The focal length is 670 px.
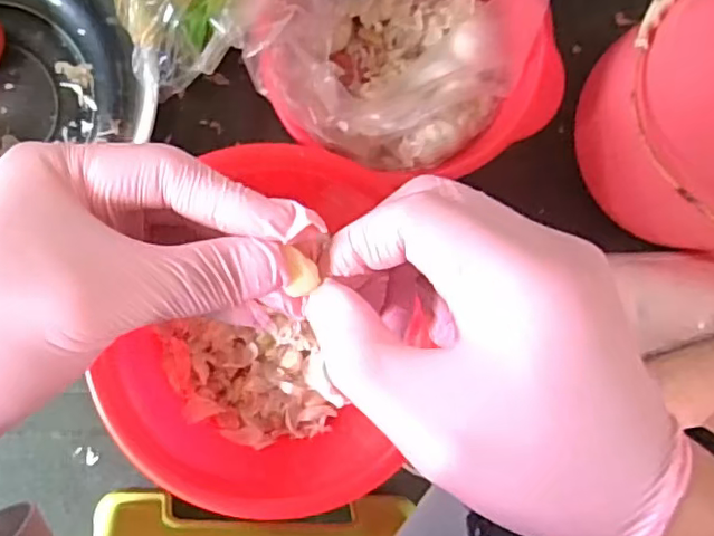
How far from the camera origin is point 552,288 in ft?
0.64

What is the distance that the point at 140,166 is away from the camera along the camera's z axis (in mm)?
198

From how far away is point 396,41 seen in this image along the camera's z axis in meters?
0.74

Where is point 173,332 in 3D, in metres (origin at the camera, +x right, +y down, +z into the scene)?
(-0.204, 0.070, 0.704)

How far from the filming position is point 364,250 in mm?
216

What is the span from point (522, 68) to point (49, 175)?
22.98 inches

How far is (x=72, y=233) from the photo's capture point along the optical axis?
0.603 ft

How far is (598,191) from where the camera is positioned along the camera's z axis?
2.557ft

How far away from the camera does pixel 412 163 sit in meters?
0.68

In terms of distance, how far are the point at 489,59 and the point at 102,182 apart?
1.919 ft

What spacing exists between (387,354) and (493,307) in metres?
0.03

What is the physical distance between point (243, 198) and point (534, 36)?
1.805 feet

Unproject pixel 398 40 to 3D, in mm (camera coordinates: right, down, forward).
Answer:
(35, -240, 740)

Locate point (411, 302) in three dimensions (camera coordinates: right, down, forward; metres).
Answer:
(0.017, 0.012, 0.243)

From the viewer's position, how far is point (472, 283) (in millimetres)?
206

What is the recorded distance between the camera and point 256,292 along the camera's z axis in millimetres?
206
